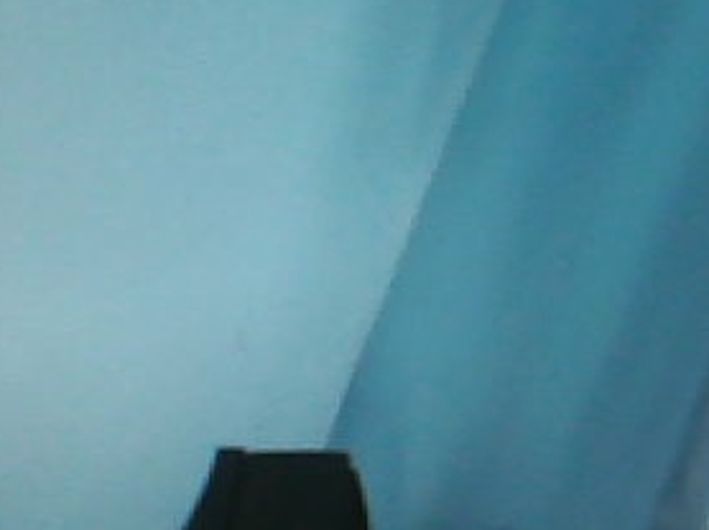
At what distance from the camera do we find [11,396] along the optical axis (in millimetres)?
194

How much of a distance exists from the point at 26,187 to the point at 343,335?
6.0cm

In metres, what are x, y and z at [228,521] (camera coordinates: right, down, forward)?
(-0.010, 0.020, 0.099)

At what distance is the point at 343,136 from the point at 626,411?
11.2 centimetres

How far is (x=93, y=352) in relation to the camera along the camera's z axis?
0.636 feet

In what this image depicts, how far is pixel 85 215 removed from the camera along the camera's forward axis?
0.597ft

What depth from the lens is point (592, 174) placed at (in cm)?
13.9

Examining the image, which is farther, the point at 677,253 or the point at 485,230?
the point at 485,230

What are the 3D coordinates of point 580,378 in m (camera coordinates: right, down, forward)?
(0.019, 0.010, 0.108)

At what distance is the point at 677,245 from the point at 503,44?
107mm

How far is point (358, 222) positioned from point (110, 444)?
0.052 meters

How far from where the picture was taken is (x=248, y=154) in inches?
7.49

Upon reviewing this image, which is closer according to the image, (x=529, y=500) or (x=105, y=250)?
(x=529, y=500)

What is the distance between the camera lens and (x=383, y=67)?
0.198m

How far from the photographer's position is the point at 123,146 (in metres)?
0.180

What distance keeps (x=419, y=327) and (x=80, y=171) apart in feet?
0.175

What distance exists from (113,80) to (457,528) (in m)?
0.093

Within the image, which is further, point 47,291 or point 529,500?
point 47,291

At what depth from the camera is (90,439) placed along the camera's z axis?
20.2 centimetres

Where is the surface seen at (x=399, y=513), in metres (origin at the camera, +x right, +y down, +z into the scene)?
(0.005, 0.025, 0.130)

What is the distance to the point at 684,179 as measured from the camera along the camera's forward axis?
4.07 inches
